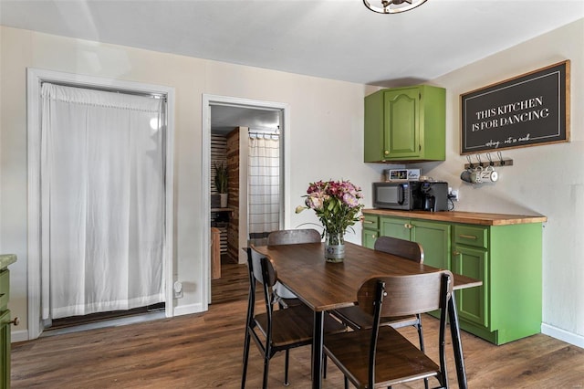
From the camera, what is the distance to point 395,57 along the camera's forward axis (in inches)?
113

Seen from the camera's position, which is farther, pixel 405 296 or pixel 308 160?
pixel 308 160

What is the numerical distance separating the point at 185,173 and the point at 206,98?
0.74 meters

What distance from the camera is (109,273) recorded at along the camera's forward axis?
8.82 feet

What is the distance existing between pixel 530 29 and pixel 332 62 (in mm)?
1567

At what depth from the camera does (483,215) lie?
258cm

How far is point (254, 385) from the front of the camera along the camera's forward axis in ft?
6.02

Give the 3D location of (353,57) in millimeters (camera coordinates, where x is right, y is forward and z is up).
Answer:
(576, 2879, 1275)

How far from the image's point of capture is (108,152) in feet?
8.73

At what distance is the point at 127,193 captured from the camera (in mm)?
2729

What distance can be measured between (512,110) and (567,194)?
0.81m

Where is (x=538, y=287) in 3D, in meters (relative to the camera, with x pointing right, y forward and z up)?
(1.97, 2.45, -0.74)

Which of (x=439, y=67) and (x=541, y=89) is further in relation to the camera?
(x=439, y=67)

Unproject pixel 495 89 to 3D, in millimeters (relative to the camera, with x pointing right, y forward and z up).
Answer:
(1830, 2764, 938)

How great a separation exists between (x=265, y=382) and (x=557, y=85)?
2891 millimetres

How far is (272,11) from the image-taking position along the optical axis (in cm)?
211

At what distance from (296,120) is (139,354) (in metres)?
2.51

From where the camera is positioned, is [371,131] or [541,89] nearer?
[541,89]

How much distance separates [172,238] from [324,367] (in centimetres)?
173

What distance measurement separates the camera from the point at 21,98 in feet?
7.83

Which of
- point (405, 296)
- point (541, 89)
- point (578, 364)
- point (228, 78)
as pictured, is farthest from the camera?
point (228, 78)

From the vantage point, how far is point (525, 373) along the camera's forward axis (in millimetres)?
1950

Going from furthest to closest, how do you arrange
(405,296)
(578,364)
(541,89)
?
(541,89) → (578,364) → (405,296)
